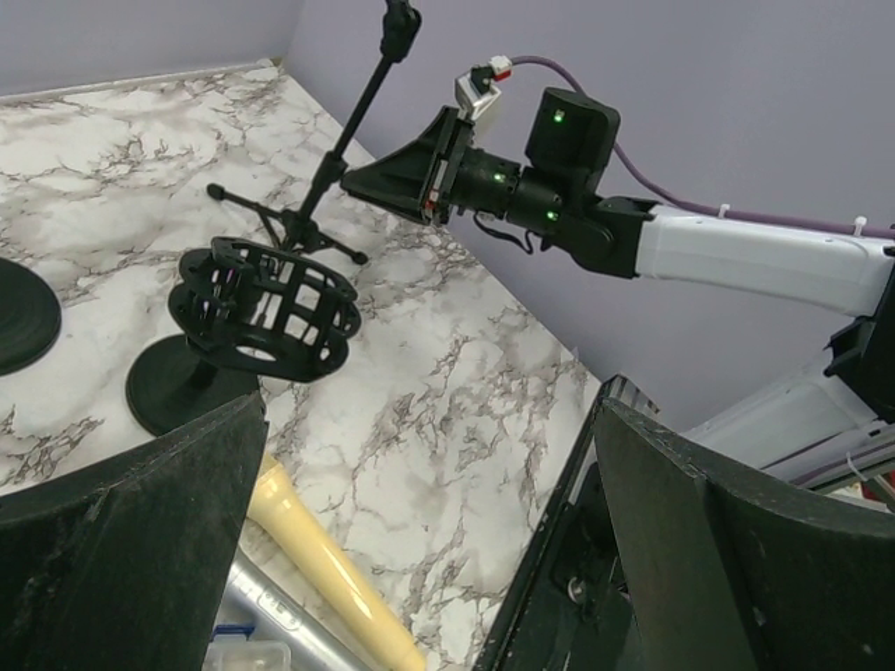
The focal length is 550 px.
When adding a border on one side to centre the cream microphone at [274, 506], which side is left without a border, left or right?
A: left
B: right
B
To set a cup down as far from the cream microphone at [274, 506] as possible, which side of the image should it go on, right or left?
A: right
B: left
A
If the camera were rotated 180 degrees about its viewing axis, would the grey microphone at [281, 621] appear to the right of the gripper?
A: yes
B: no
A
